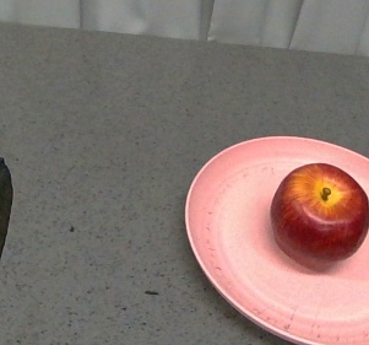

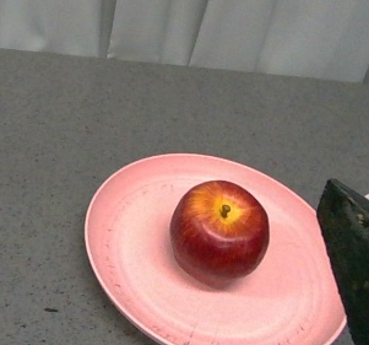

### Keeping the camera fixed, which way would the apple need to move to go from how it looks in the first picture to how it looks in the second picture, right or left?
left

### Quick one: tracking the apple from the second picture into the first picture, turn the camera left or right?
right

